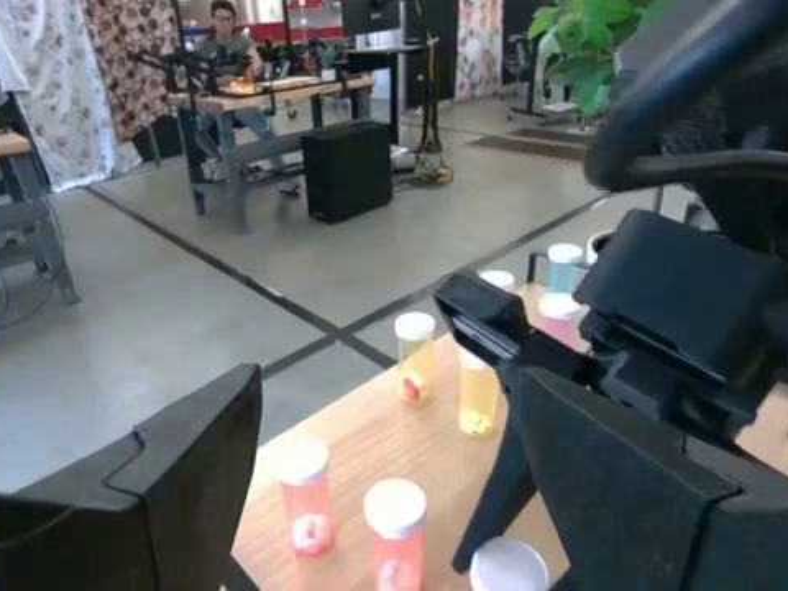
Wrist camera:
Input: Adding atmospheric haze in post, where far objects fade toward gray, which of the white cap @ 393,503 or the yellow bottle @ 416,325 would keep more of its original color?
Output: the white cap
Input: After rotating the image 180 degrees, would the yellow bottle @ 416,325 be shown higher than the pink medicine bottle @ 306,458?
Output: no
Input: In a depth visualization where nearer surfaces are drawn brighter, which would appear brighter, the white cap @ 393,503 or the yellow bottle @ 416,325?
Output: the white cap
